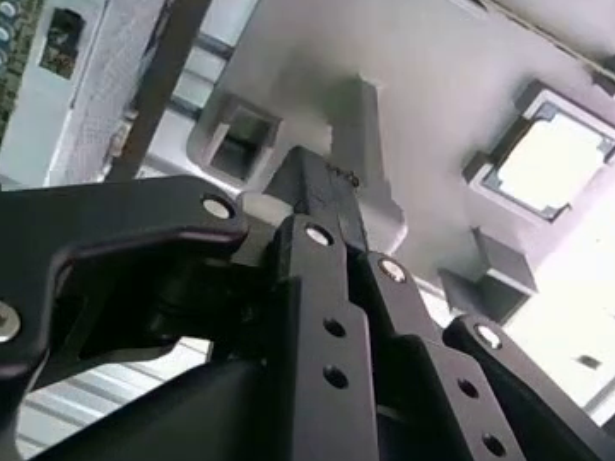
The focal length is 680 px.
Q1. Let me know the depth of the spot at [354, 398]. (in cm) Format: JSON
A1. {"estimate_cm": 8.3}

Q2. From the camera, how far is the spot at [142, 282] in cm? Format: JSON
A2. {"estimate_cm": 10.6}

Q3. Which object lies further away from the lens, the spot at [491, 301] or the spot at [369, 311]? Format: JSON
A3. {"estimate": "spot at [491, 301]"}

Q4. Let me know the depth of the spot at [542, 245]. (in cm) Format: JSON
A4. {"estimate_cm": 40.6}

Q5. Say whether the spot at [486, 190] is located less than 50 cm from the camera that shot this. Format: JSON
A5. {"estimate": true}

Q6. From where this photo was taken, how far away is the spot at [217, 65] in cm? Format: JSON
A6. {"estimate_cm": 36.4}

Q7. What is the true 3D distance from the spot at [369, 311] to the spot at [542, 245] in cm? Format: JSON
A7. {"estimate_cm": 31.4}

